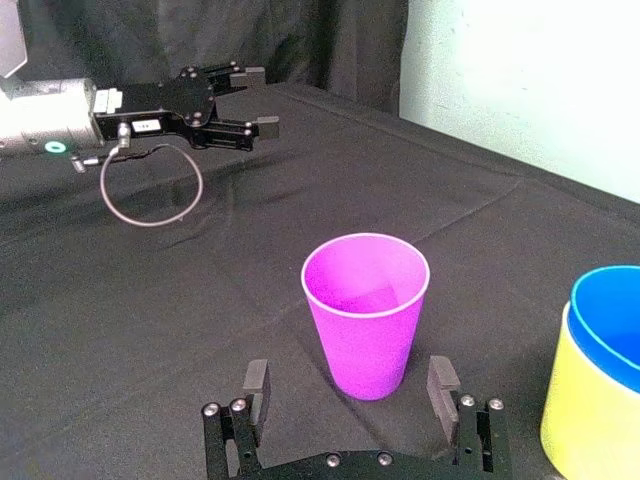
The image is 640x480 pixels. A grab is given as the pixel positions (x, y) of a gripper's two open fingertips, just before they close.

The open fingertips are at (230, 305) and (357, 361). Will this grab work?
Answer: No

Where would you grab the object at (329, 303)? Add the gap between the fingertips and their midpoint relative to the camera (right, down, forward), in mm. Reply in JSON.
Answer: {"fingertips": [[288, 313], [445, 310]], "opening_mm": 85, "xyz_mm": [23, 36, 215]}

